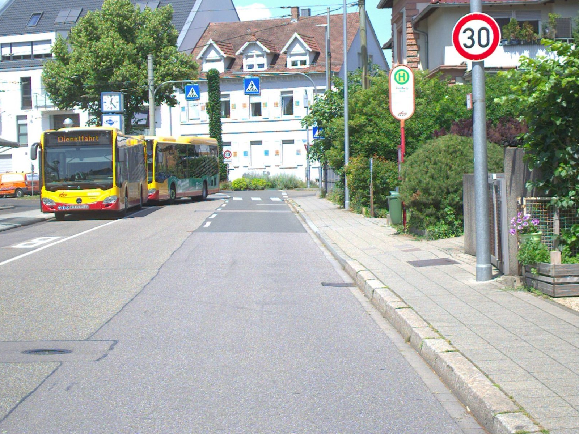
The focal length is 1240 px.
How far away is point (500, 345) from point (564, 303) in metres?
2.97

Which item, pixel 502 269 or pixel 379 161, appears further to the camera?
pixel 379 161

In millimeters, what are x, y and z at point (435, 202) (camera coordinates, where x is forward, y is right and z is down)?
(24191, 2838, -275)

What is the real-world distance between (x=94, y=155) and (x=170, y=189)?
1353 cm

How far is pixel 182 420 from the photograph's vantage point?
7.90 meters

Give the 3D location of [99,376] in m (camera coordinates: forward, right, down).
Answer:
(9.59, -1.47, 1.23)

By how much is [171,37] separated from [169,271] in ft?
175

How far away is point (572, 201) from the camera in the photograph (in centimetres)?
1447

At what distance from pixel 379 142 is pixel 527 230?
2783 cm

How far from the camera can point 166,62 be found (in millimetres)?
72047

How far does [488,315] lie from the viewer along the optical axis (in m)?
12.6

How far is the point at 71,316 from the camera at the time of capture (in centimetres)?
1378

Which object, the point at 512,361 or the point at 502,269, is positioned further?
the point at 502,269

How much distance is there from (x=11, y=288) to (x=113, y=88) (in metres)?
54.7

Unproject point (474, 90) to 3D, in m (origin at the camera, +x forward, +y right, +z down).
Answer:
(41.35, 6.16, -4.19)

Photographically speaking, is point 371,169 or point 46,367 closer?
point 46,367

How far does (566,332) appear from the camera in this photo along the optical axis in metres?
11.0

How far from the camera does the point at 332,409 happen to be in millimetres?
8356

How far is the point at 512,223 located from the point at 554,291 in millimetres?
2005

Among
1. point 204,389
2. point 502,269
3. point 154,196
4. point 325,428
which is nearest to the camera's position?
point 325,428

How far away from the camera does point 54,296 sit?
16.0m

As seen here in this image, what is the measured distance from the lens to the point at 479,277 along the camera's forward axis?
1632cm

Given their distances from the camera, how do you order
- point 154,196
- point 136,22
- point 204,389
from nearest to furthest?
point 204,389
point 154,196
point 136,22
